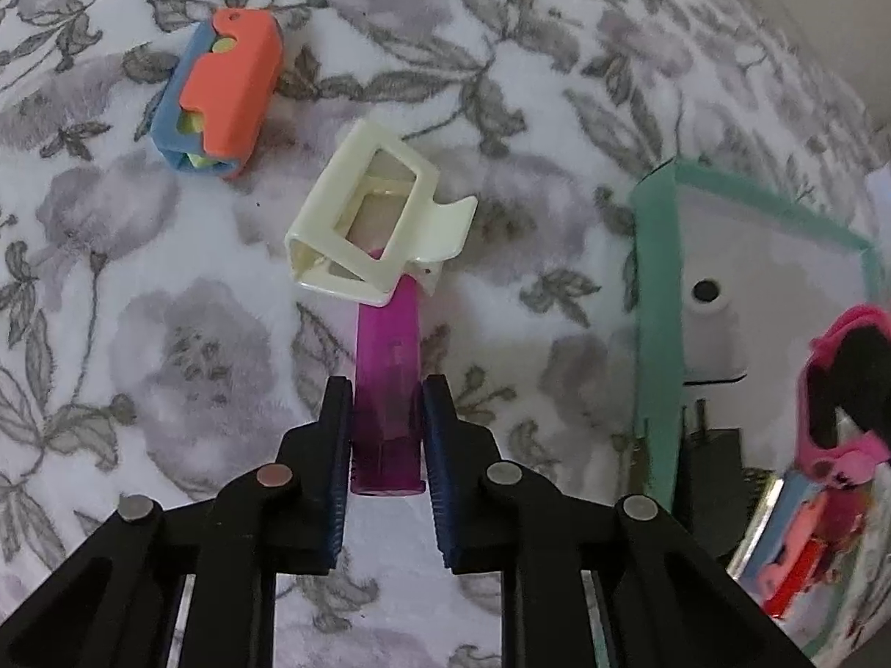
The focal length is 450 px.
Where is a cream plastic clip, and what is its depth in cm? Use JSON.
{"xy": [429, 231], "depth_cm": 13.5}
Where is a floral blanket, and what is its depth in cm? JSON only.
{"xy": [38, 324], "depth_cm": 14.0}
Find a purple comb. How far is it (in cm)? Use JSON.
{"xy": [384, 417], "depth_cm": 11.9}
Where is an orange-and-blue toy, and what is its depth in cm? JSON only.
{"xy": [213, 102], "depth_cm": 14.6}
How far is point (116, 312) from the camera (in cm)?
14.6
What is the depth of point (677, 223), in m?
0.142
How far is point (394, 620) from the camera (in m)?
0.131
